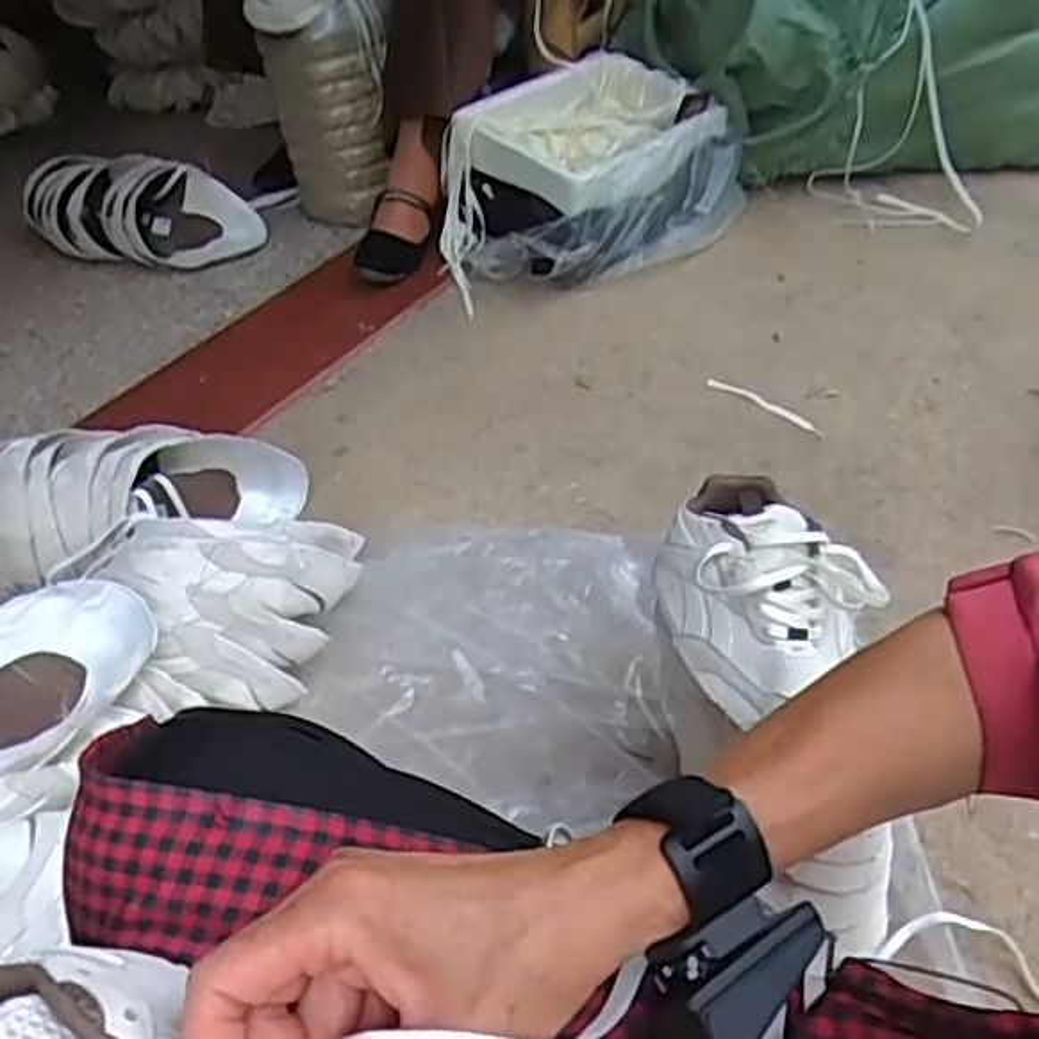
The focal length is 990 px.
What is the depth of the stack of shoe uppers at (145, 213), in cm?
153.2
